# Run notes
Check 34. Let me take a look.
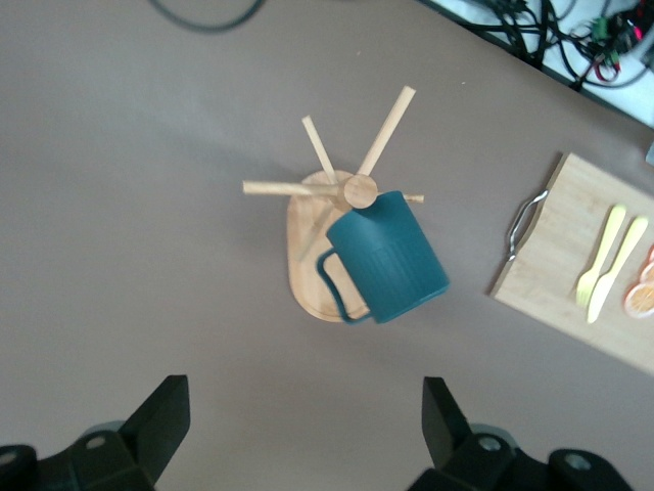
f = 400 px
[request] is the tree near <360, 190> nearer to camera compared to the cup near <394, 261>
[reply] yes
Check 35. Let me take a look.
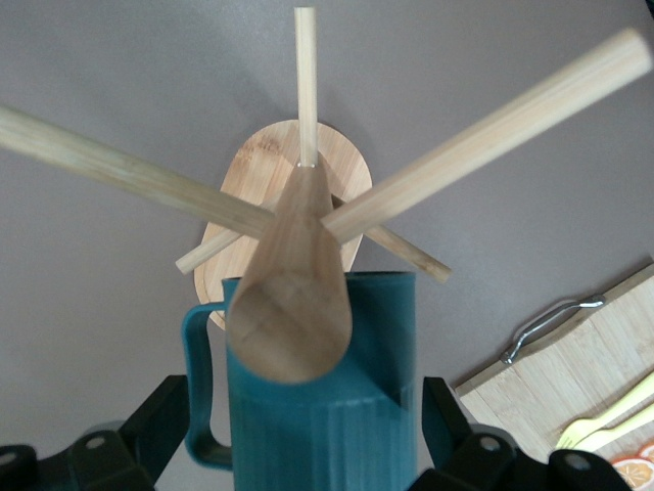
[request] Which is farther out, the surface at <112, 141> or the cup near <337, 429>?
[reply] the surface at <112, 141>
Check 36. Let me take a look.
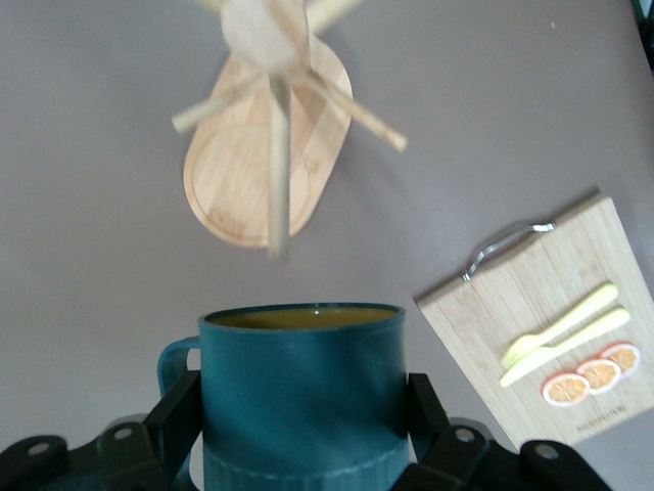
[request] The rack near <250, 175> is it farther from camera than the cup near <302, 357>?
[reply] yes
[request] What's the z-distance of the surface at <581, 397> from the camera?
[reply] 52.2cm
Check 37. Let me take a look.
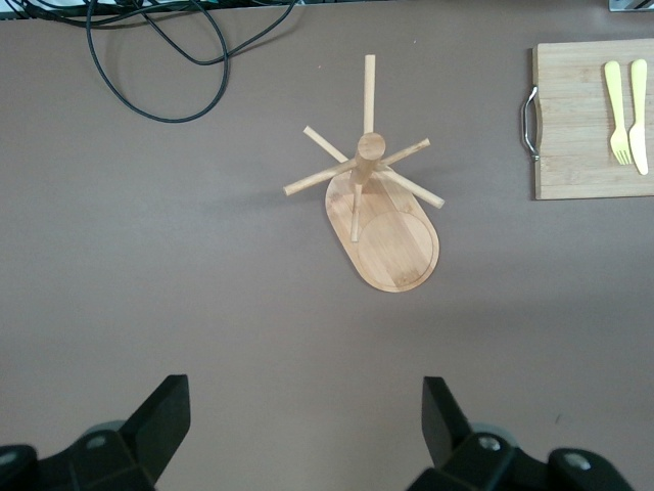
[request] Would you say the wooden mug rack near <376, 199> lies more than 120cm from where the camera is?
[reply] no
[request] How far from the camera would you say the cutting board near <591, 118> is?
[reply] 60.7cm
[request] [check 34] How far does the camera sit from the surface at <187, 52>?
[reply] 52.9cm
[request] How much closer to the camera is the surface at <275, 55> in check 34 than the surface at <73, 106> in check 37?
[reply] 9.3cm
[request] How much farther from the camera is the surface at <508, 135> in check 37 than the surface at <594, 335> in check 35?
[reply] 22.6cm
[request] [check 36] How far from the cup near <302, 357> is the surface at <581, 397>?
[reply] 55.5cm
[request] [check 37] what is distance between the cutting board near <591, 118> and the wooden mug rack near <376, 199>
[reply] 35.5cm
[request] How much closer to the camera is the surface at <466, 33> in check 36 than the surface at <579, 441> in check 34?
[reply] 27.9cm
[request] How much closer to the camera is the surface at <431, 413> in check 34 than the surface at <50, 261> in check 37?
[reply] 50.2cm
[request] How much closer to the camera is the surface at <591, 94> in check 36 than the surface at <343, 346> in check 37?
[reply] 24.2cm
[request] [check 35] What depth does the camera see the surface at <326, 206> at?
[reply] 13.8cm
